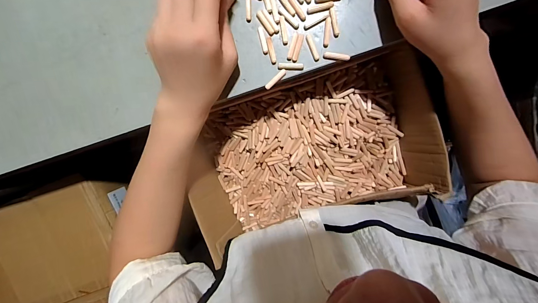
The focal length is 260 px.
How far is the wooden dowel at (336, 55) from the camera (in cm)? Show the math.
Edges: (323, 54), (350, 58)
True size ≈ 3.1 cm
Size in the image = √((350 - 323)² + (58 - 54)²) = 27 px
Distance from the camera = focal length · true size / size in the image = 260 · 3.1 / 27 = 29.9 cm
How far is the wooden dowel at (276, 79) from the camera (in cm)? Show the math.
Edges: (285, 70), (266, 89)
True size ≈ 3.2 cm
Size in the image = √((285 - 266)² + (89 - 70)²) = 27 px
Distance from the camera = focal length · true size / size in the image = 260 · 3.2 / 27 = 30.8 cm
